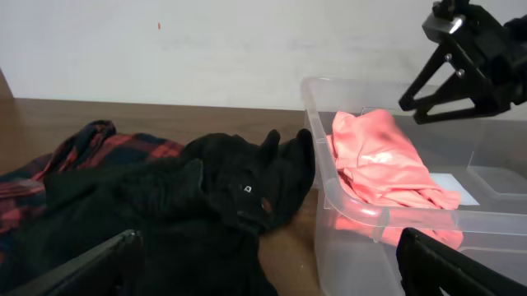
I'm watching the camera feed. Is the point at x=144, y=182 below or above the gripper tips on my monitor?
above
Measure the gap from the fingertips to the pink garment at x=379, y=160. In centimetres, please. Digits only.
30.6
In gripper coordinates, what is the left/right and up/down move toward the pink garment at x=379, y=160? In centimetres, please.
right by 15.4; down by 10.0
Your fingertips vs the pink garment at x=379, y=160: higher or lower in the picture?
lower
